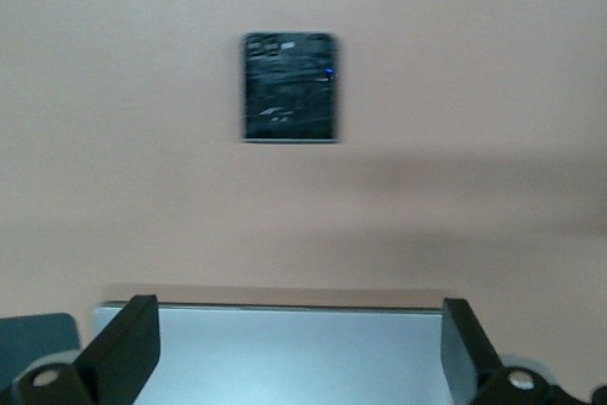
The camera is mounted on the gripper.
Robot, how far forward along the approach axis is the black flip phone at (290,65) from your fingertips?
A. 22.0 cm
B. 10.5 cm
A

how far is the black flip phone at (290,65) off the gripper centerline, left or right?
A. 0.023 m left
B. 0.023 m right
A

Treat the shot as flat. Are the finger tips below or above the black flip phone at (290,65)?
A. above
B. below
B

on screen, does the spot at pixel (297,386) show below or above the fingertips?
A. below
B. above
A

